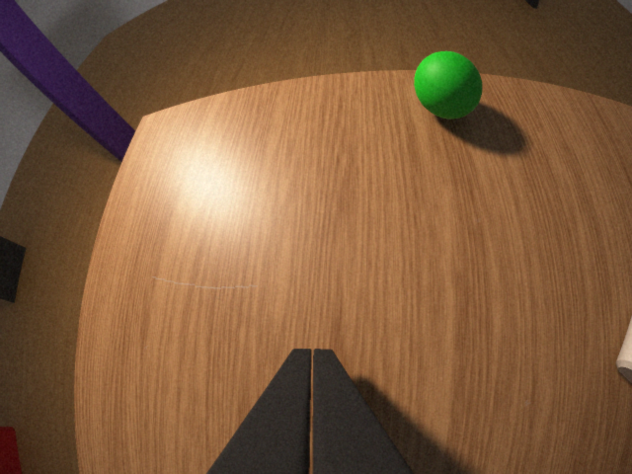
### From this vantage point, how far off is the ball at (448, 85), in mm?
Depth: 116 mm.

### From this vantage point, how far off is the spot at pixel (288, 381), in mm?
Depth: 79 mm.

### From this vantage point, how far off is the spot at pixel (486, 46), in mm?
Depth: 1183 mm.

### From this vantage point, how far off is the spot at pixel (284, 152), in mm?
Depth: 160 mm.

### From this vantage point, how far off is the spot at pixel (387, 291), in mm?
Depth: 120 mm.

